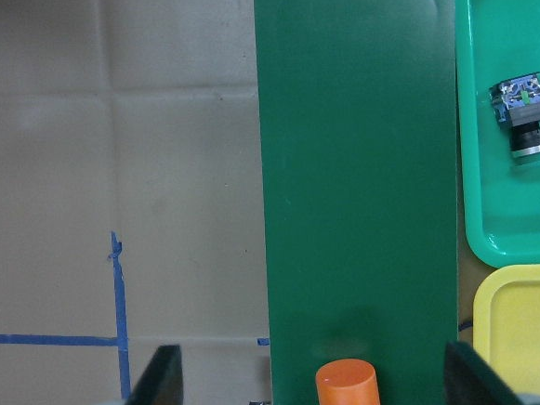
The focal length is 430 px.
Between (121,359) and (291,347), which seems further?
(121,359)

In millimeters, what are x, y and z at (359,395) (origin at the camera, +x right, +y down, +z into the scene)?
(64, 137, 306)

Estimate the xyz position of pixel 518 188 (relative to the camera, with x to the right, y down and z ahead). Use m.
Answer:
(0.226, -0.013, 0.383)

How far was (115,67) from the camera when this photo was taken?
0.414 meters

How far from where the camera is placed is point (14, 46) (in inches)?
16.67

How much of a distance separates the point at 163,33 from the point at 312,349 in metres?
0.315

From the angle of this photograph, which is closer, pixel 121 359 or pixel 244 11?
pixel 244 11

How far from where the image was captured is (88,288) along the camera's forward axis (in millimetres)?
440

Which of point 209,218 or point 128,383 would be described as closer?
point 209,218

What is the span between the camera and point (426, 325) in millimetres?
335

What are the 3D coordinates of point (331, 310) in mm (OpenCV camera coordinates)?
(49, 86, 342)

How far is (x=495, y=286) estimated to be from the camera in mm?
365

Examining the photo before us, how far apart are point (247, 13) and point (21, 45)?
0.225 meters

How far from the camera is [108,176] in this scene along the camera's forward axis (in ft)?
1.397

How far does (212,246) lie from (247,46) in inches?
7.58

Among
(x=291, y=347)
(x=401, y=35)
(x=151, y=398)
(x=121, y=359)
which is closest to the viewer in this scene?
(x=151, y=398)

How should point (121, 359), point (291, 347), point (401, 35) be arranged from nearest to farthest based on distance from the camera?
point (401, 35), point (291, 347), point (121, 359)

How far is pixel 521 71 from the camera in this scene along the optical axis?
1.226 feet

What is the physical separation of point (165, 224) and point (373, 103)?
0.229 metres

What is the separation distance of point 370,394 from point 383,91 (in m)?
0.223

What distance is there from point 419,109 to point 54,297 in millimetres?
393

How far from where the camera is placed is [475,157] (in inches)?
14.18

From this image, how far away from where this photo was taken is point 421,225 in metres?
0.327
